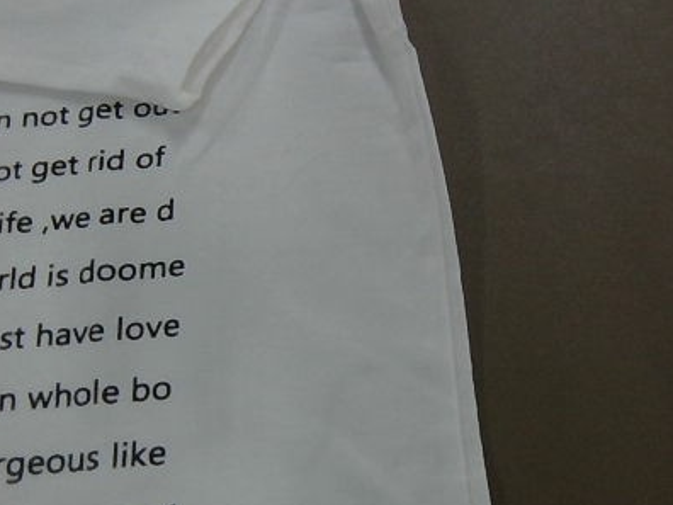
Operator: As seen in the photo, which lies farther from the camera: point (182,77) or point (408,453)? Answer in a sentence.
Robot: Point (182,77) is further.
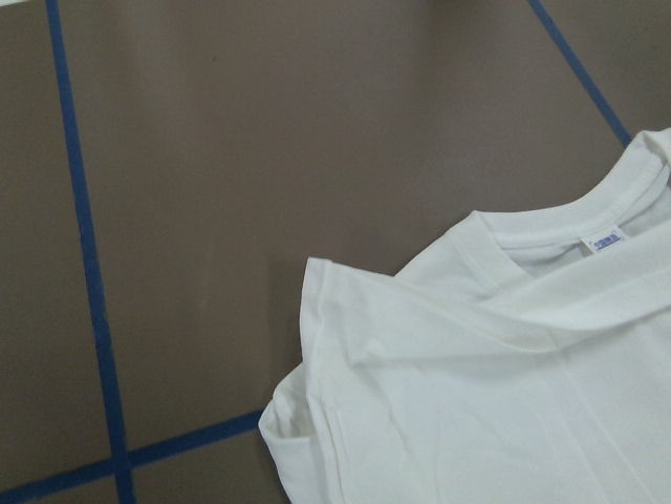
Operator: As seen in the photo, which lies farther from the camera: point (440,64) or point (94,272)? Answer in a sentence.
Robot: Point (440,64) is further.
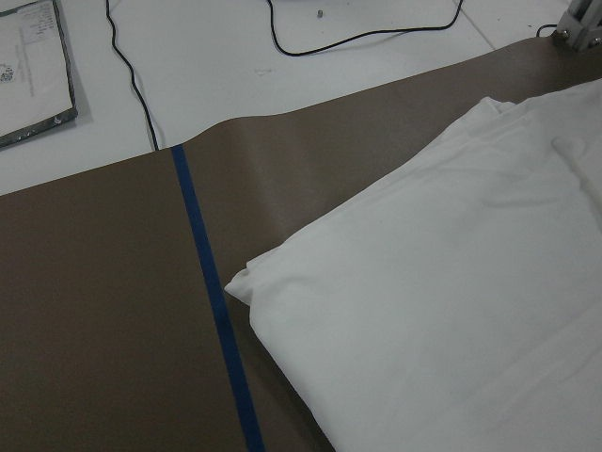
Operator: As seen in the photo, which lies farther from the camera: point (223,280) or point (229,150)? Answer in a sentence.
Robot: Point (229,150) is further.
